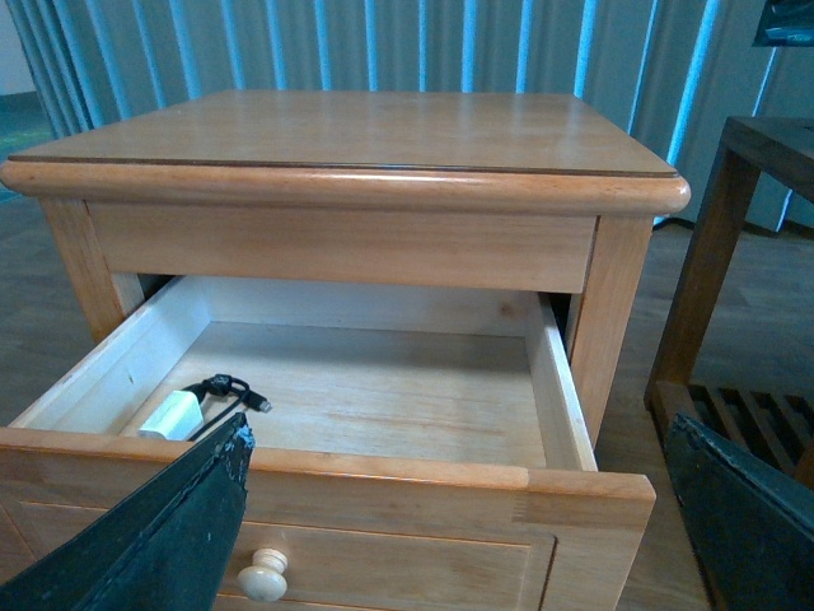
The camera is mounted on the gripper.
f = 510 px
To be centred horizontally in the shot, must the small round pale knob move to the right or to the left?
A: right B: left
A
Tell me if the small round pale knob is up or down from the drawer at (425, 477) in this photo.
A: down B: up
A
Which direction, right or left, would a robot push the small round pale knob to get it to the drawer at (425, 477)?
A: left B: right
B
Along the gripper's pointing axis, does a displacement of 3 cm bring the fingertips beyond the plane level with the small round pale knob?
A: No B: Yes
A
